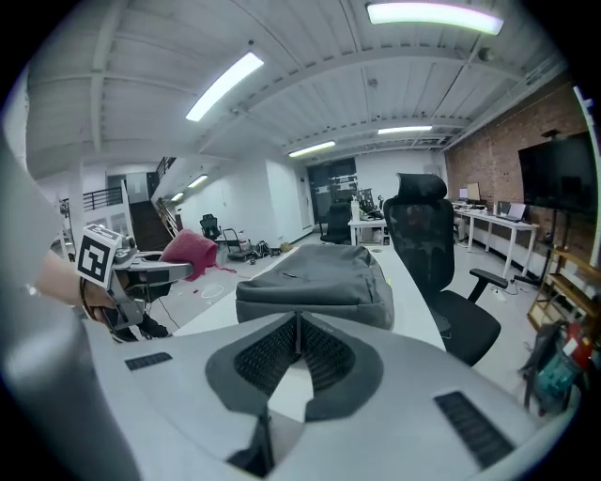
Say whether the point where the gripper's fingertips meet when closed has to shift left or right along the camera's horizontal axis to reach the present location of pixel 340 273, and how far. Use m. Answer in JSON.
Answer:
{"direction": "right", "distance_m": 0.130}

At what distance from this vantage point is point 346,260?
487 mm

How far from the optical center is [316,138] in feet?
10.263

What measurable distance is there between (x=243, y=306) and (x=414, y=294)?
42.6 cm

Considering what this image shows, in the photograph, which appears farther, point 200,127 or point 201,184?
point 201,184

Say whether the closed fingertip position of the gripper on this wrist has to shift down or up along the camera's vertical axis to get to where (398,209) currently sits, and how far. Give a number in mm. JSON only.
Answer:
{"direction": "up", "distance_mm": 228}

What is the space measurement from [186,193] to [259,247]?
4.808 m

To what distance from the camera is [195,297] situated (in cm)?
193.4

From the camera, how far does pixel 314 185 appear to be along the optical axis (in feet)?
16.997

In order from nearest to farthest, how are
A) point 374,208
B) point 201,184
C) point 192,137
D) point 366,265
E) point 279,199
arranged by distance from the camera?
point 366,265 < point 374,208 < point 192,137 < point 279,199 < point 201,184

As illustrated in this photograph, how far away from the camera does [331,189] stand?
4941 millimetres

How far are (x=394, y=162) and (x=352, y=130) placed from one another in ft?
6.711

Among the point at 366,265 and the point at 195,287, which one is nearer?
the point at 366,265

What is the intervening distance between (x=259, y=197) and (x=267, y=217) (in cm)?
55.4

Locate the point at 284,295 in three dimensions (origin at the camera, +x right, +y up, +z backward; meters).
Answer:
(-0.026, -0.087, -0.234)

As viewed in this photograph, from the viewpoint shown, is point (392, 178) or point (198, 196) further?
point (198, 196)

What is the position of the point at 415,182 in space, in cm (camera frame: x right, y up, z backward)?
(60.6, 32.2, -58.4)

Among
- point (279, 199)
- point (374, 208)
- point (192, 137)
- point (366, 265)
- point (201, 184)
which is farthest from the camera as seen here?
point (201, 184)

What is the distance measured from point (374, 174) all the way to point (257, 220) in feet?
13.035

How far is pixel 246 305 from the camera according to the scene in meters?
0.248

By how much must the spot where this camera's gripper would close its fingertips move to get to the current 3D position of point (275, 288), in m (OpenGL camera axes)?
(-0.036, -0.027, -0.139)

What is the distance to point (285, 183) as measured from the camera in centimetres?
392.7

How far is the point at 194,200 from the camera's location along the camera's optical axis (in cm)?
477.0

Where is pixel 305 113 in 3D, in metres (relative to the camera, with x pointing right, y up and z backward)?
(0.119, 2.530, -2.156)

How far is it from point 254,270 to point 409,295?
2.716 metres

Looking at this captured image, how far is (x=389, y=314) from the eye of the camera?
190mm

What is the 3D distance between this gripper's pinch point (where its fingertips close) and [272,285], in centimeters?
23.1
